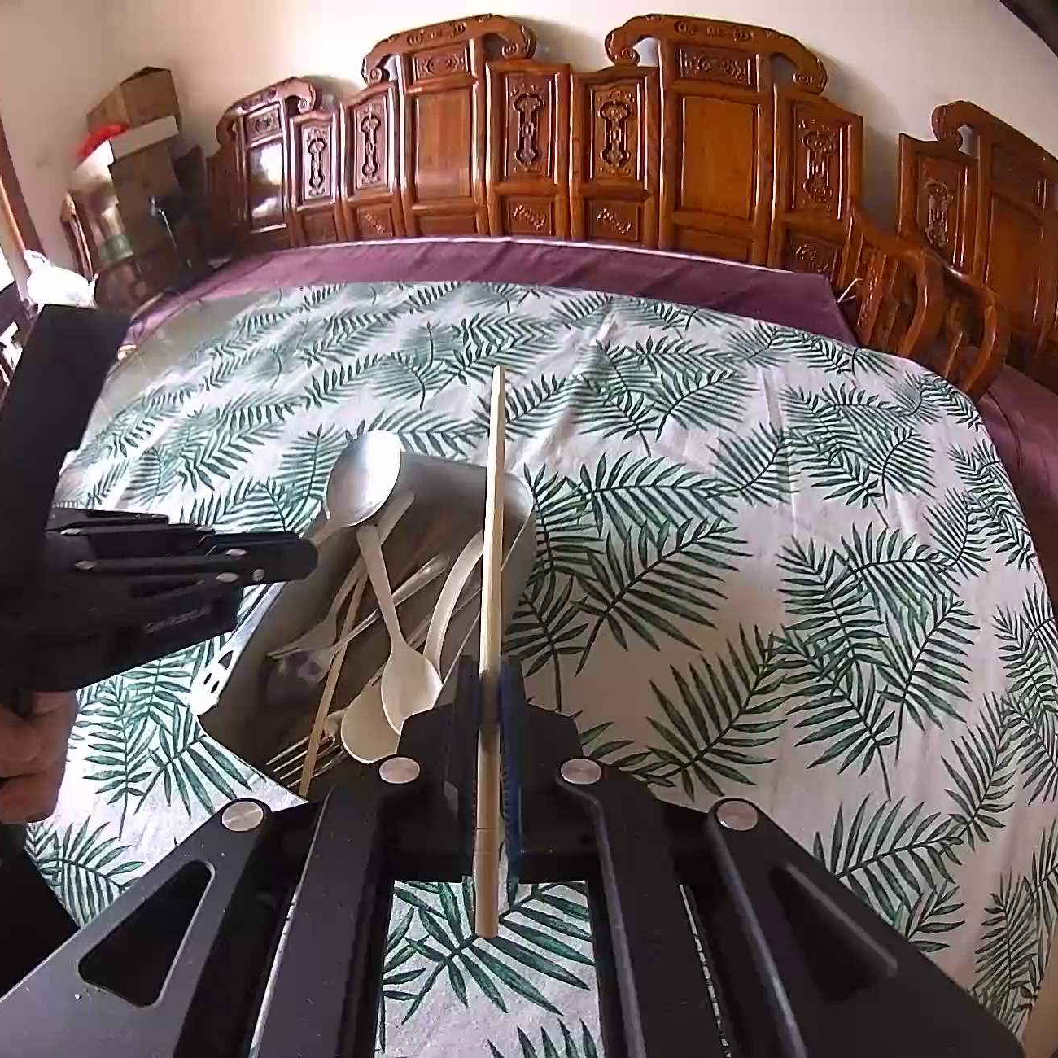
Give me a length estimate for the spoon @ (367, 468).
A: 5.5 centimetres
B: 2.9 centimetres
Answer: A
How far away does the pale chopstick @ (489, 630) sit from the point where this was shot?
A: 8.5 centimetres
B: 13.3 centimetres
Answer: B
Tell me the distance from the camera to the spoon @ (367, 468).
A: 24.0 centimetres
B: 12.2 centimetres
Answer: A
